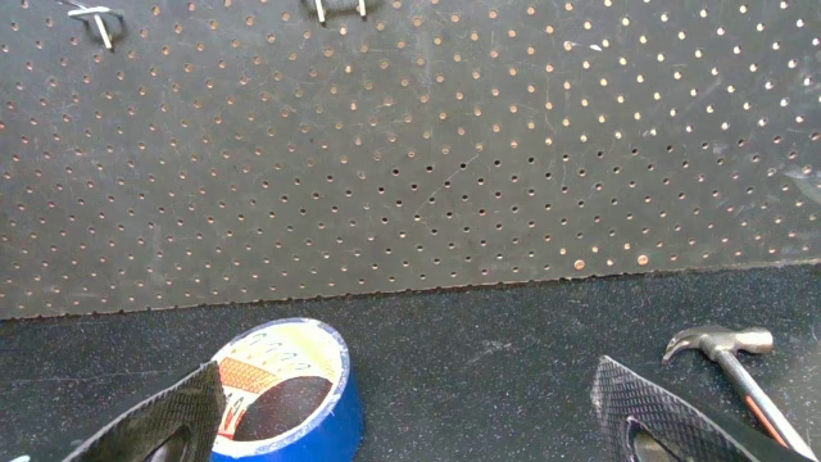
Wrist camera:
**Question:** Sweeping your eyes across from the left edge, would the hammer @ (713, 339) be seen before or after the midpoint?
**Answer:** after

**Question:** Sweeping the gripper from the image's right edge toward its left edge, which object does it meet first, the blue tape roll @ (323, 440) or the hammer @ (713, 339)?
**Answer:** the hammer

